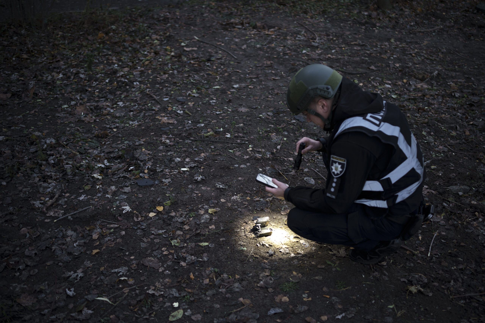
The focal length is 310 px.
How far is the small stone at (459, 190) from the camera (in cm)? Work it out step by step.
Endpoints: (449, 189), (469, 189)
True size ≈ 26.8 cm
Size in the image = 469 - 449 = 20 px
Distance from the camera = focal length · true size / size in the image = 310 · 26.8 / 20 = 415.4 cm
